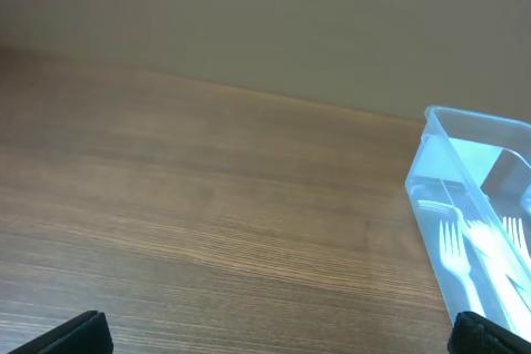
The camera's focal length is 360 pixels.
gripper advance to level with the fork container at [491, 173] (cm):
34.5
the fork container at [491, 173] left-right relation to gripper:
right
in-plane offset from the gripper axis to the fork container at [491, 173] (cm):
right: 25.8, then down: 9.2
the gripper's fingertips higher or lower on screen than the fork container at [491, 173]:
lower
